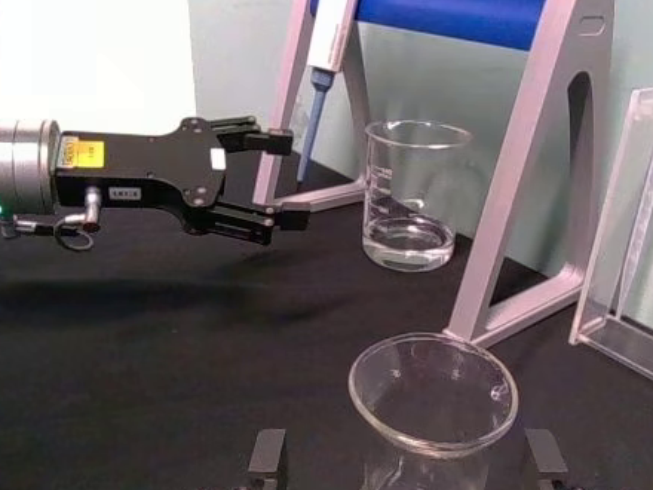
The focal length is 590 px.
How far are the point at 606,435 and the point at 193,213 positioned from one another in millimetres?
278

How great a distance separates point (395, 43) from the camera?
60.3 cm

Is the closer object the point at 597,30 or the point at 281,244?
the point at 597,30

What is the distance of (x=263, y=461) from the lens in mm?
149

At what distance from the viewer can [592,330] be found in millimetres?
421

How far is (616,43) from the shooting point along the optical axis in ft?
1.37

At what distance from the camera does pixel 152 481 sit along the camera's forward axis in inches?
11.83

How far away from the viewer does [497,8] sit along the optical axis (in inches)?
15.04

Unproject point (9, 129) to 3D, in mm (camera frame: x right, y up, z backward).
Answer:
(-171, 62, -334)

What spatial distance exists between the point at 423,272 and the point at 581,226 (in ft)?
0.45

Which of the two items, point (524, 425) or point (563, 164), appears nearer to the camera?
point (524, 425)

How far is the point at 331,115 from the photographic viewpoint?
2.377 feet

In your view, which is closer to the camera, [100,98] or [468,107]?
[468,107]

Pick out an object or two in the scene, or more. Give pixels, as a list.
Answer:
- clear glass conical flask (431, 453)

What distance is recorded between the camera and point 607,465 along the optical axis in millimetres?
309

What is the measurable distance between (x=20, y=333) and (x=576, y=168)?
1.357 ft

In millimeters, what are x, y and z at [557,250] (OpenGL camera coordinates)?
(205, -5, -502)

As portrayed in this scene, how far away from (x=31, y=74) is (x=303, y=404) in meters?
0.74
